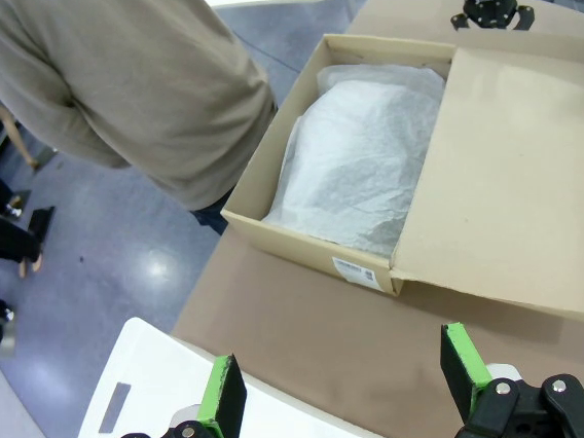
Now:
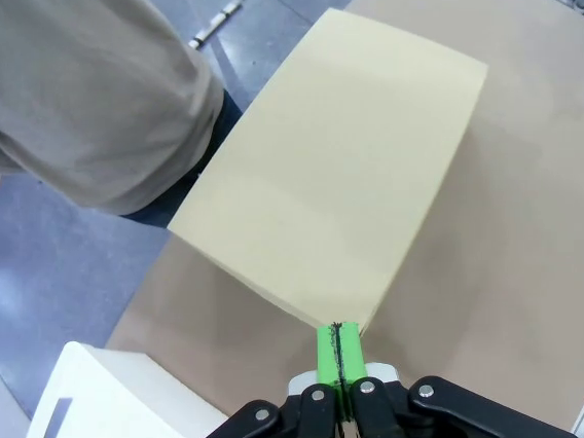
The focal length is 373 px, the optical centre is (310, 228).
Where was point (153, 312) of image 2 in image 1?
[207, 309]
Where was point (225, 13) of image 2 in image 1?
hidden
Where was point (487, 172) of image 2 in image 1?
hidden
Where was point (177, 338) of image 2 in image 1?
[231, 329]
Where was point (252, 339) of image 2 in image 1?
[301, 316]
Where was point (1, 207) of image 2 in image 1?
[45, 287]
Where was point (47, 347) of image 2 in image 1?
hidden
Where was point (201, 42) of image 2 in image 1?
hidden
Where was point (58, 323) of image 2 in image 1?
hidden
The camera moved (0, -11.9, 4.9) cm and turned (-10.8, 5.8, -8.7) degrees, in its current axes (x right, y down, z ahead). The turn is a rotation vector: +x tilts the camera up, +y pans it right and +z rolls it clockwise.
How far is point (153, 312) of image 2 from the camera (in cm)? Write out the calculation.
Match in image 1: (207, 309)
Lens distortion: too large to triangulate
Depth by eye: about 46.4 cm
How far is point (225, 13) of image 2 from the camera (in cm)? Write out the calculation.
Match in image 1: hidden, so can't triangulate
Depth by eye: about 175.4 cm
